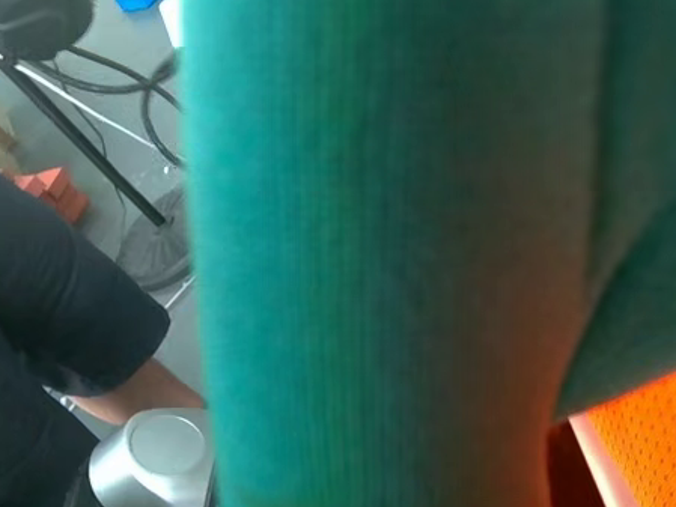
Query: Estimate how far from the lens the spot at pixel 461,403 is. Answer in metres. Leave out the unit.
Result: 0.066
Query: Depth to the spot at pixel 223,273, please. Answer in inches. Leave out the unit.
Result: 2.5
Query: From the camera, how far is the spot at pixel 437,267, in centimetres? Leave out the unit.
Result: 6.2
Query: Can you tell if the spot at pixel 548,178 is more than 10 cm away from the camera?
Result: no
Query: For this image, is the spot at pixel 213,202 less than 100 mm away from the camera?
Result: yes
